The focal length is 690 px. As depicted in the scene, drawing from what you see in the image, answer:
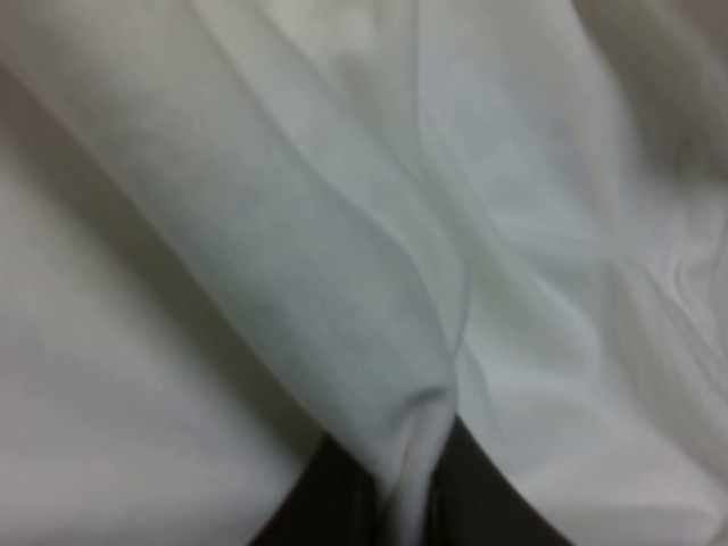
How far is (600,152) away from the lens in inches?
7.01

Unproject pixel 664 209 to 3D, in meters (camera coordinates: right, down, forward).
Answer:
(0.080, -0.017, 0.188)

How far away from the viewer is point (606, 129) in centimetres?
17.9

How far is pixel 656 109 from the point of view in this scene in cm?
18.4

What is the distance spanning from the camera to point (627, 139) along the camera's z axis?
182mm

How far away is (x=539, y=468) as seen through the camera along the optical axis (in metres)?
0.17

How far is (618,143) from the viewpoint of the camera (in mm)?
181

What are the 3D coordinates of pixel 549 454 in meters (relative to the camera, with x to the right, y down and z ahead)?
(0.046, 0.045, 0.175)

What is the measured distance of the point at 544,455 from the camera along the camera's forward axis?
174 millimetres

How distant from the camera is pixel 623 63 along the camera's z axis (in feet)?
0.59

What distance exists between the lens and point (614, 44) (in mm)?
177
